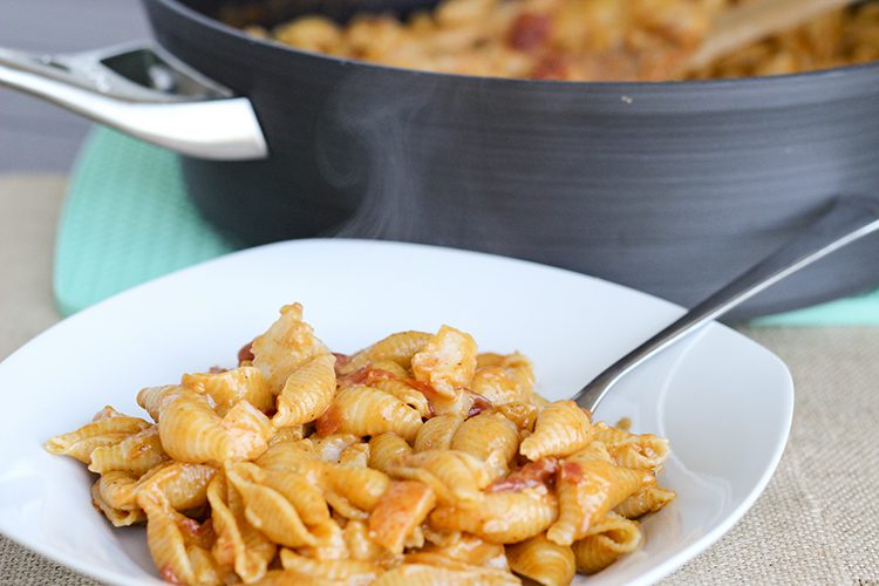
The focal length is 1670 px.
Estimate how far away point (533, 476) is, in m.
0.421
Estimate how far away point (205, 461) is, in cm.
41.9
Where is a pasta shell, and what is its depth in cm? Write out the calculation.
Pixel: (501, 516)
Edge pixels: (430, 523), (558, 510)
Size in the image = sqrt((558 - 430)**2 + (523 - 510)**2) = 129 px
Actual size ~ 3.1 cm
Depth = focal length * actual size / size in the image = 1670 * 3.1 / 129 = 40.1 cm
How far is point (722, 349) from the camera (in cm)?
49.0
